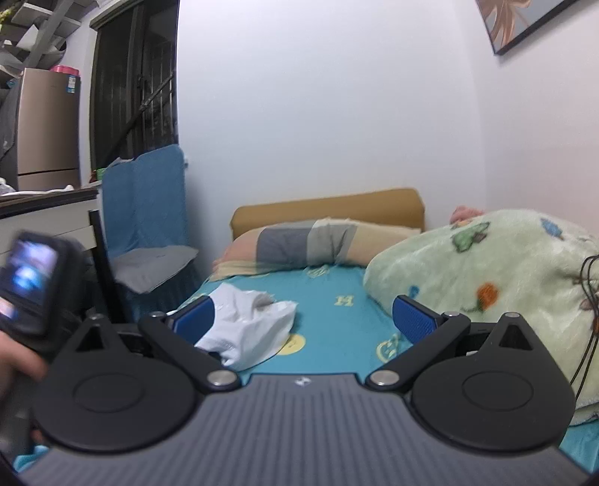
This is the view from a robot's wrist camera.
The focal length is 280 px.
If I'm looking through this camera, how far away is the green fleece blanket at x=486, y=280?
Answer:
Maybe 34.2 cm.
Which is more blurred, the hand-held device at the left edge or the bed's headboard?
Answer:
The hand-held device at the left edge is more blurred.
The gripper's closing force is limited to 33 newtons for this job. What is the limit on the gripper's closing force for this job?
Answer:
The closing force is limited to 33 newtons.
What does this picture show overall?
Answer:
A black gripper with two blue-tipped fingers faces a bed with rumpled bedding in a white-walled room, with a covered chair and part of a hand at the left.
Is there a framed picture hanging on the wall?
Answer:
Yes, part of a framed picture is visible at the upper right.
